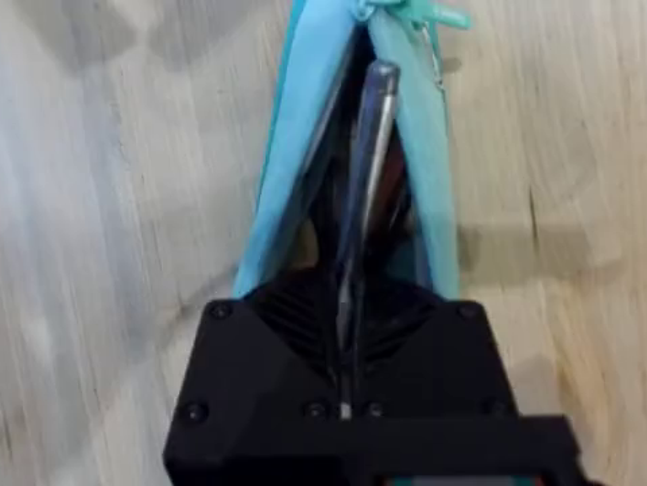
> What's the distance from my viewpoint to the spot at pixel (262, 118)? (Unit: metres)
0.284 metres
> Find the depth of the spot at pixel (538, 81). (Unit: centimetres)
26.9 centimetres
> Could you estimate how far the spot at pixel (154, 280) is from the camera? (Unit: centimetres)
29.7 centimetres
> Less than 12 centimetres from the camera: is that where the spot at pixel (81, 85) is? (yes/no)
No
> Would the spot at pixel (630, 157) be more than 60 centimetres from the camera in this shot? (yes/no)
No
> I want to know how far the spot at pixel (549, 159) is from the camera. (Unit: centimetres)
27.1 centimetres
